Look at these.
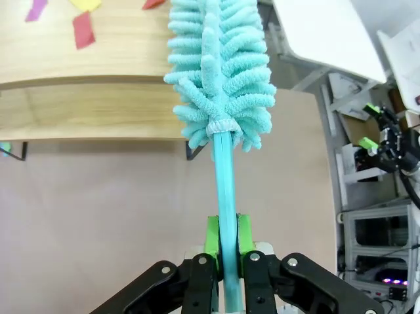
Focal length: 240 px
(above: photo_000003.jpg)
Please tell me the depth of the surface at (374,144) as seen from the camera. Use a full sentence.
Relative to the camera, the surface at (374,144) sits at a depth of 40.1 centimetres.

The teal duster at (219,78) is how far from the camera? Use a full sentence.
The teal duster at (219,78) has a depth from the camera of 11.9 centimetres.

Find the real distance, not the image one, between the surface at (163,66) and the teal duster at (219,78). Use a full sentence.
A straight line from the surface at (163,66) to the teal duster at (219,78) would be 9.7 centimetres long.

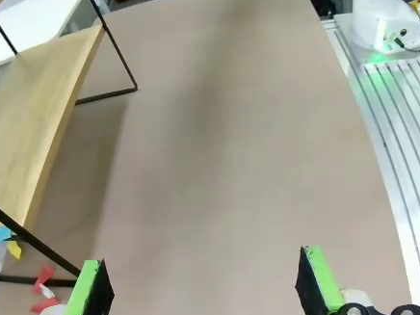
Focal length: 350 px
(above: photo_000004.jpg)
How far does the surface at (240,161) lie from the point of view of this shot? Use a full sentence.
Measured from the camera, the surface at (240,161) is 51.5 centimetres away.

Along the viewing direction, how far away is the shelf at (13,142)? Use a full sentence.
The camera sees the shelf at (13,142) at a depth of 41.6 centimetres.

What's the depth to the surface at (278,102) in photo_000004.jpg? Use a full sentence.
Seen from the camera, the surface at (278,102) in photo_000004.jpg lies at a depth of 57.1 centimetres.

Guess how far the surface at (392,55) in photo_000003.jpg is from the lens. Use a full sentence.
The camera sees the surface at (392,55) in photo_000003.jpg at a depth of 116.5 centimetres.

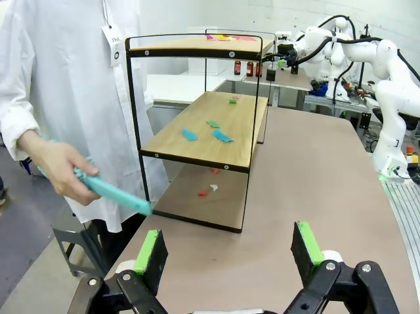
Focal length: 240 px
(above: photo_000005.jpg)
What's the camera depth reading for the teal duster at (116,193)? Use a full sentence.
In this image, the depth of the teal duster at (116,193) is roughly 38.7 centimetres.

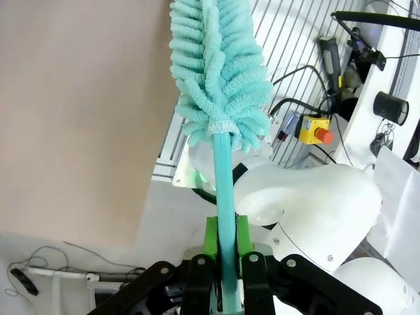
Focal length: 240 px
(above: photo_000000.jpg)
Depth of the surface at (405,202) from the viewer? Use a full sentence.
The distance between the lens and the surface at (405,202) is 51.0 centimetres.

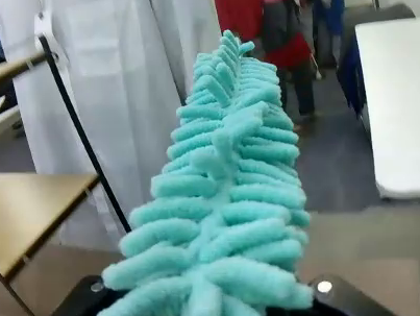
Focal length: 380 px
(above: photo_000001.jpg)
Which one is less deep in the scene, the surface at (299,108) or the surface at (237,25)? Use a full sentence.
Of the surface at (299,108) and the surface at (237,25), the camera is closer to the surface at (237,25).

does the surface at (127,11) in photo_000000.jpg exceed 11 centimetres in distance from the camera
yes

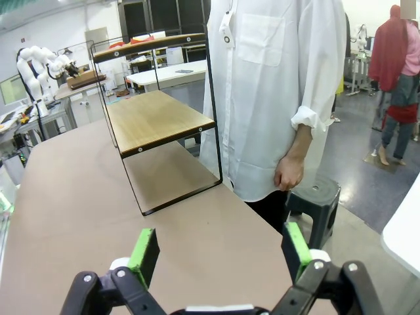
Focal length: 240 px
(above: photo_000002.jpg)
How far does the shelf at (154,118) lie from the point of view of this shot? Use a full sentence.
The range from the camera to the shelf at (154,118) is 54.6 centimetres.

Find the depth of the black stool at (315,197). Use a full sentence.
The depth of the black stool at (315,197) is 108.9 centimetres.

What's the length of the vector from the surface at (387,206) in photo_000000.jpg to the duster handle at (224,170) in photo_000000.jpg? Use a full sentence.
The duster handle at (224,170) in photo_000000.jpg lies at a distance from the surface at (387,206) in photo_000000.jpg of about 70.4 centimetres.

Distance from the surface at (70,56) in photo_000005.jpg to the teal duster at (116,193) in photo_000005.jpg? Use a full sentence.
The Euclidean distance from the teal duster at (116,193) in photo_000005.jpg to the surface at (70,56) in photo_000005.jpg measures 32.8 centimetres.

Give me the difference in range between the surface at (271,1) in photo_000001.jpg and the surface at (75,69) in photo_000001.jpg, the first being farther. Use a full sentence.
The depth of the surface at (271,1) in photo_000001.jpg exceeds that of the surface at (75,69) in photo_000001.jpg by 147.3 centimetres.

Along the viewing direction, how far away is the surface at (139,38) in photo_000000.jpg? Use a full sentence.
The distance between the lens and the surface at (139,38) in photo_000000.jpg is 28.6 centimetres.

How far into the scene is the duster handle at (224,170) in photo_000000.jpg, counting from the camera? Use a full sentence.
The duster handle at (224,170) in photo_000000.jpg is at a depth of 12.9 centimetres.

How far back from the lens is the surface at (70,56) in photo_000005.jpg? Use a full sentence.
The distance between the lens and the surface at (70,56) in photo_000005.jpg is 42.9 centimetres.

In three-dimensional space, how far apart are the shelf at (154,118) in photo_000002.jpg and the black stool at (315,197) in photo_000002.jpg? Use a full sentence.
From the shelf at (154,118) in photo_000002.jpg to the black stool at (315,197) in photo_000002.jpg it is 89.6 centimetres.

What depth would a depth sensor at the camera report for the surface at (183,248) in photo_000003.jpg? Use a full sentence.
Along the camera's viewing axis, the surface at (183,248) in photo_000003.jpg is 49.4 centimetres out.

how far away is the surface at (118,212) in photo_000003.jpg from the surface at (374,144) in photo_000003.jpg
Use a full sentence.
Measured in 3D, the distance from the surface at (374,144) in photo_000003.jpg to the surface at (118,212) in photo_000003.jpg is 54.7 centimetres.

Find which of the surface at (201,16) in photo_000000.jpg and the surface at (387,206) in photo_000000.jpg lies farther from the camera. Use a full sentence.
Depth comparison of the surface at (201,16) in photo_000000.jpg and the surface at (387,206) in photo_000000.jpg: the farther is the surface at (387,206) in photo_000000.jpg.

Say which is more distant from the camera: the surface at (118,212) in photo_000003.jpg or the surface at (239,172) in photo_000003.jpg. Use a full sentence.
Between the surface at (118,212) in photo_000003.jpg and the surface at (239,172) in photo_000003.jpg, the one lying at greater depth is the surface at (239,172) in photo_000003.jpg.

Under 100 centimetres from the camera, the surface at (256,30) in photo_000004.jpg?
yes

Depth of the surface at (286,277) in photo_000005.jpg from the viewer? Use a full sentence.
As far as I can tell, the surface at (286,277) in photo_000005.jpg is 37.2 centimetres from the camera.

